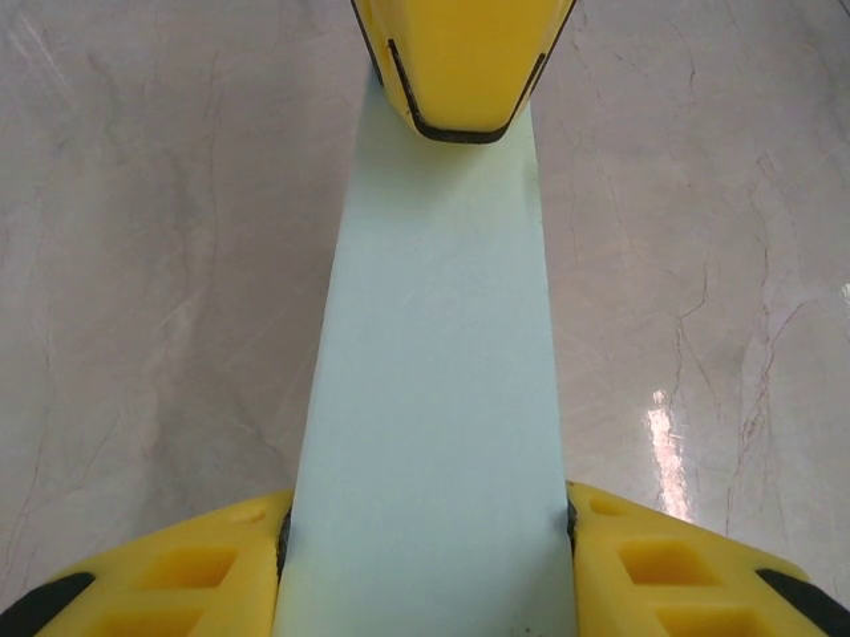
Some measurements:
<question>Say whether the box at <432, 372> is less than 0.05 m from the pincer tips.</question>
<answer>Yep.</answer>
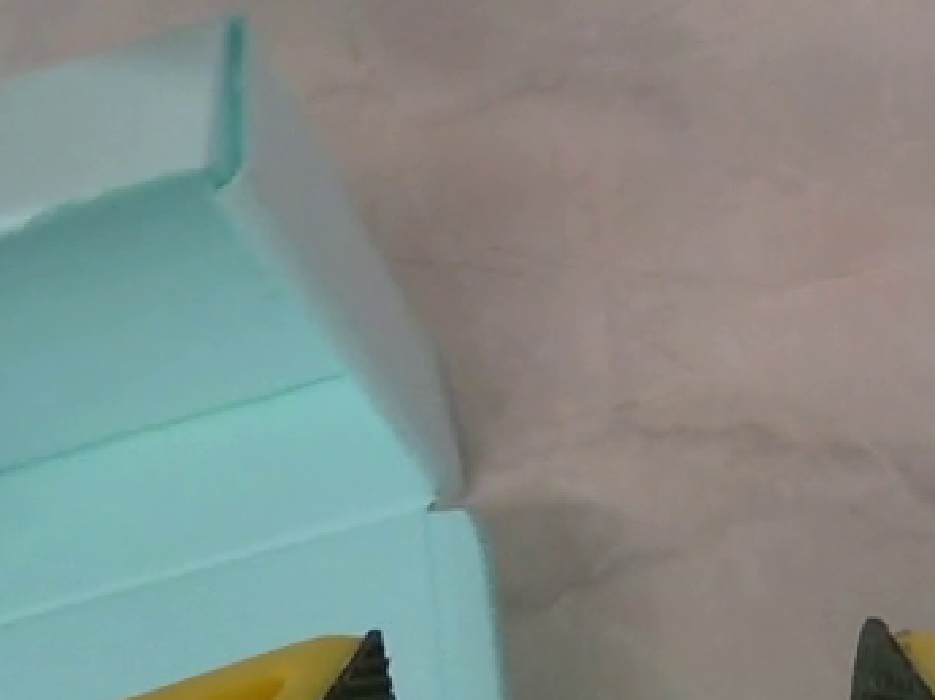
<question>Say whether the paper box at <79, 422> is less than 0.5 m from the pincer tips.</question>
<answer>Yep.</answer>
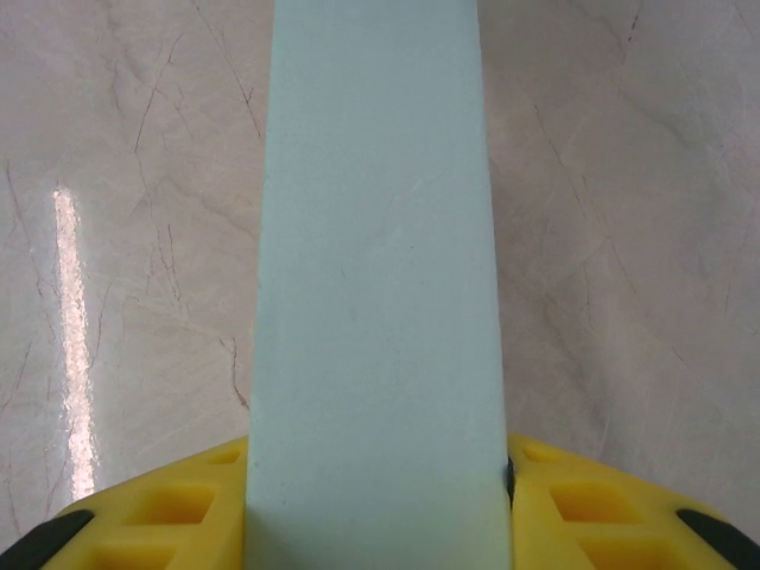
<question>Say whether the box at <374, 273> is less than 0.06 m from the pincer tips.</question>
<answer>Yep.</answer>
